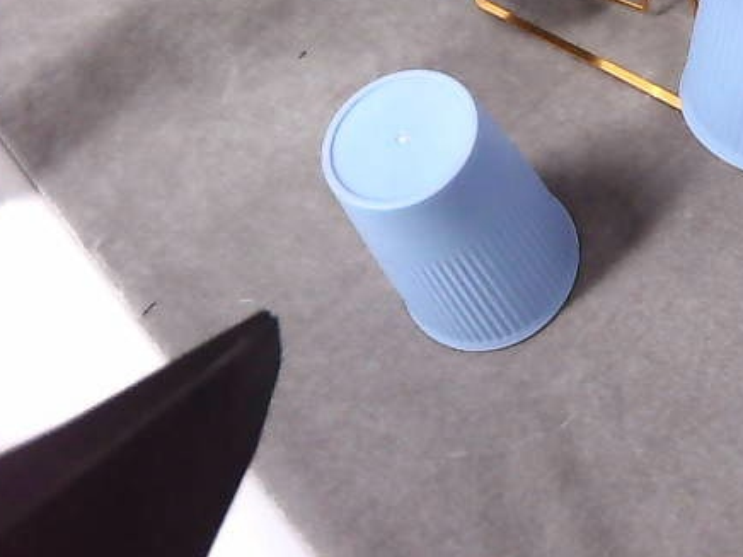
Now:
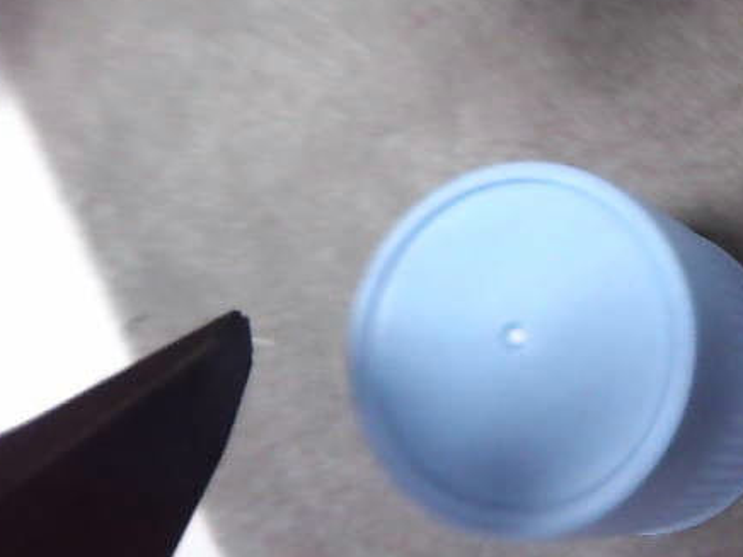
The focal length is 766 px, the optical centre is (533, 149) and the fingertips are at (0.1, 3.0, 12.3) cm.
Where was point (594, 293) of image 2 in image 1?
[437, 115]
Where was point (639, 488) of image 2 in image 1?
[453, 181]
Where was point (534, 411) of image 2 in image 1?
[408, 163]
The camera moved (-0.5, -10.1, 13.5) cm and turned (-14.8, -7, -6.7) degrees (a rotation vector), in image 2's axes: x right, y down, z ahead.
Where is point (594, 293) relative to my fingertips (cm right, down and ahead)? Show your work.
Same point in image 1: (437, 115)
Lens distortion: small
Without the rotation = (437, 115) rotated by (14.8, 7, 6.7) degrees = (546, -95)
Disparity in y = -95 - 293 = -388 px
Pixels from centre = -95 - 149 = -244 px
Depth = (focal length * move down - pixels from centre * move ahead) / disparity = (766 * (-10.1) - (-244) * 13.5) / (-388) = (-7736.6 - (-3294)) / (-388) = -4442.6 / (-388) = 11.5 cm
Right of the camera = (x - centre x) * depth / focal length = (594 - 533) * 11.5 / 766 = 0.9 cm
Down from the camera = (y - centre y) * depth / focal length = (293 - 149) * 11.5 / 766 = 2.2 cm
Offset = (right, down, depth) - fingertips = (0.9, 2.2, 11.5) - (0.1, 3.0, 12.3) = (0.8, -0.8, -0.8) cm
Between the fingers? maybe
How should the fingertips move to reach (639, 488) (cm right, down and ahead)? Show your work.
Same point in image 1: (453, 181)
Lens distortion: small
Without the rotation = (453, 181) rotated by (14.8, 7, 6.7) degrees = (555, -23)
Disparity in y = -23 - 488 = -511 px
Pixels from centre = -23 - 149 = -172 px
Depth = (focal length * move down - pixels from centre * move ahead) / disparity = (766 * (-10.1) - (-172) * 13.5) / (-511) = (-7736.6 - (-2322)) / (-511) = -5414.6 / (-511) = 10.6 cm
Right of the camera = (x - centre x) * depth / focal length = (639 - 533) * 10.6 / 766 = 1.5 cm
Down from the camera = (y - centre y) * depth / focal length = (488 - 149) * 10.6 / 766 = 4.7 cm
Offset = (right, down, depth) - fingertips = (1.5, 4.7, 10.6) - (0.1, 3.0, 12.3) = (1.4, 1.7, -1.7) cm
Between the fingers? yes
